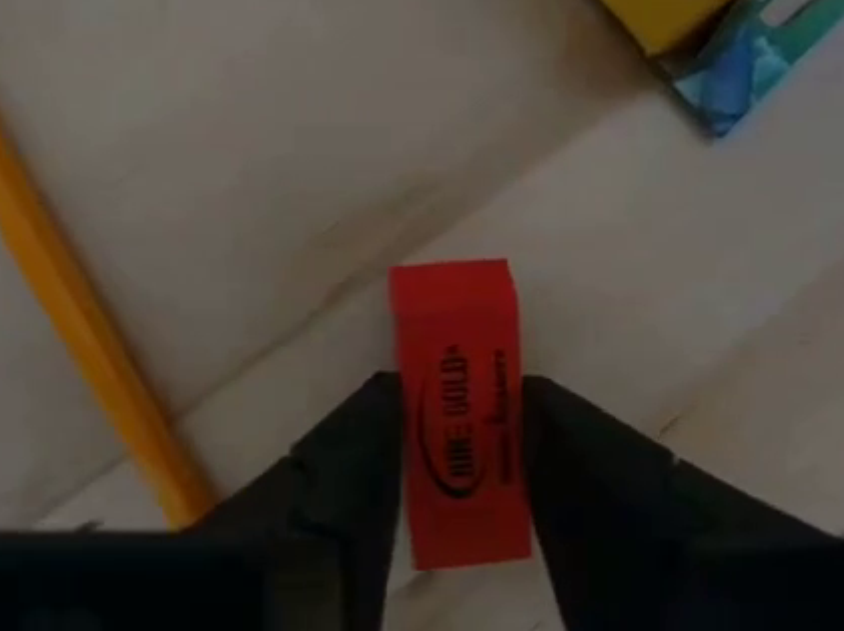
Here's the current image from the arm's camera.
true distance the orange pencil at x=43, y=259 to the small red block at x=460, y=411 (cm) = 6.4
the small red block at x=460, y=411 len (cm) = 4.4
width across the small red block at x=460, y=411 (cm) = 1.7
